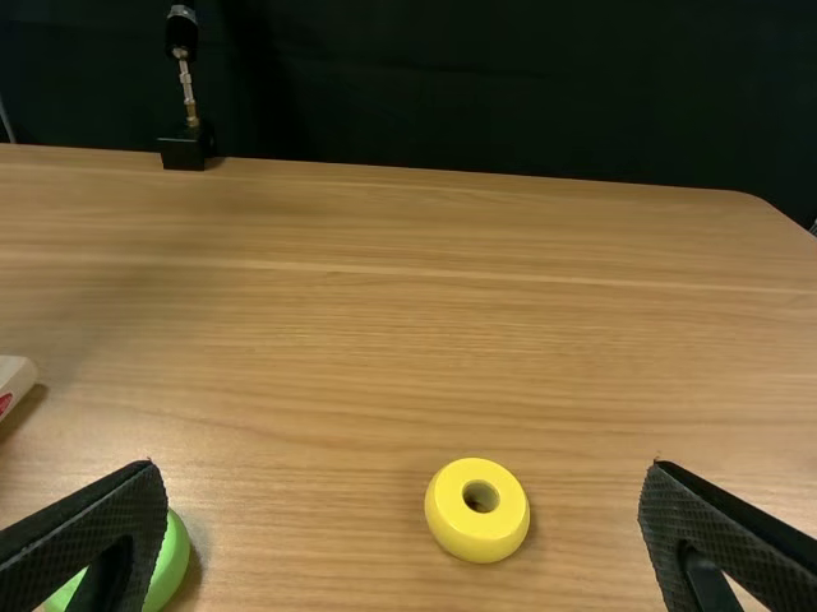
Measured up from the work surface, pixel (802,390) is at 0 millimeters.
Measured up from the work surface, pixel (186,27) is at 134 millimeters.
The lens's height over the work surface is 227 millimeters.
